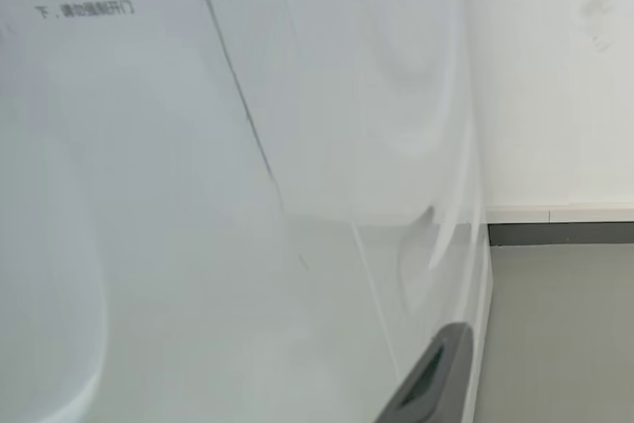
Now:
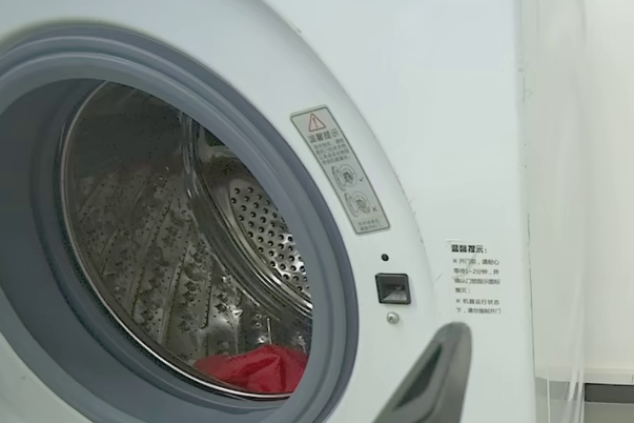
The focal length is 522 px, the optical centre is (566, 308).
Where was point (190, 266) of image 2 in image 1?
out of view
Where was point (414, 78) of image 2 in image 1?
out of view
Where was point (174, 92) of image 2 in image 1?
out of view
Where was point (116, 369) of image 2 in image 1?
out of view
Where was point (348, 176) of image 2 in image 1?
out of view
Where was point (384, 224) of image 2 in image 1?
out of view
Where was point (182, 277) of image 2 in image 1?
out of view
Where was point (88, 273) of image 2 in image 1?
out of view
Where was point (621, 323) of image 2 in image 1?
[529, 145]
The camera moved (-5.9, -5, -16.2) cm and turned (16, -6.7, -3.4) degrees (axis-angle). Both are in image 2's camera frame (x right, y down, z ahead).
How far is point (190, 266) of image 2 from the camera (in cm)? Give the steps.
Same point in image 1: out of view, so can't triangulate
Depth: about 72.3 cm
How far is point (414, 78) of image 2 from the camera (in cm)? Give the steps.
Same point in image 1: out of view, so can't triangulate
Depth: about 28.7 cm
